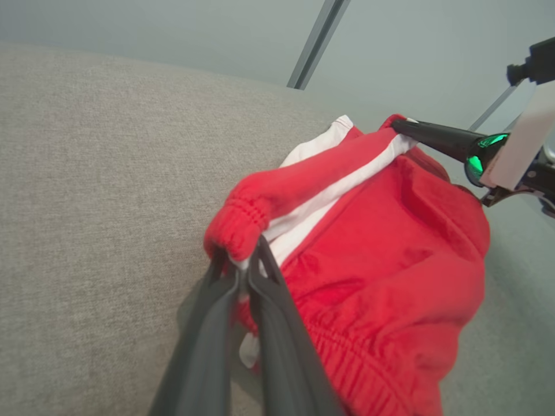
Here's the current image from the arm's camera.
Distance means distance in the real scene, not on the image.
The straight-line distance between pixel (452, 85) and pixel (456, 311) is 1.143 metres.
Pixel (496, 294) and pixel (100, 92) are 0.381 metres apart.
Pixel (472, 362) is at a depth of 0.196 metres.
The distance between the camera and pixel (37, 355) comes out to 0.090 metres.
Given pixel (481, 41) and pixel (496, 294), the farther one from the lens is pixel (481, 41).
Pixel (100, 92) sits 0.215 metres from the camera.
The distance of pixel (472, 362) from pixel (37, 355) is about 0.248 metres.
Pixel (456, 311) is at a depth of 0.172 metres.
